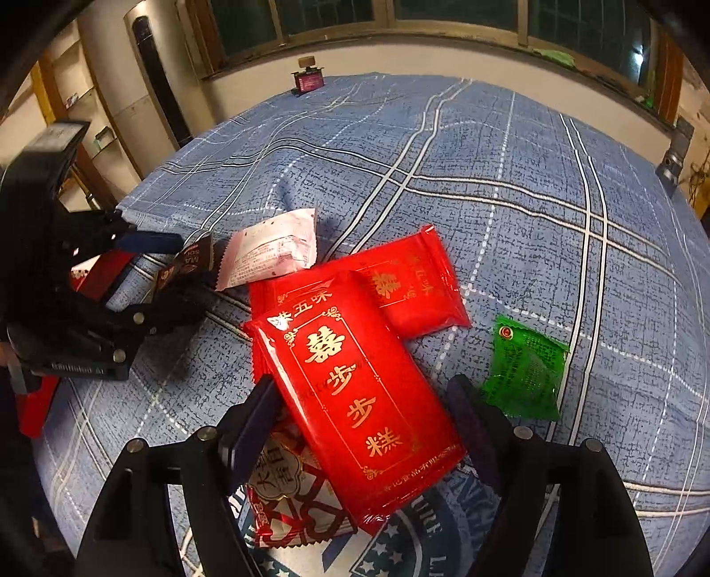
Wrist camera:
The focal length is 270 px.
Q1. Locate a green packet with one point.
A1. (526, 369)

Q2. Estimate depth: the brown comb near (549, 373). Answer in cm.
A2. No brown comb visible.

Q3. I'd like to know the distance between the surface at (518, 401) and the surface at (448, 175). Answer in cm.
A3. 16.1 cm.

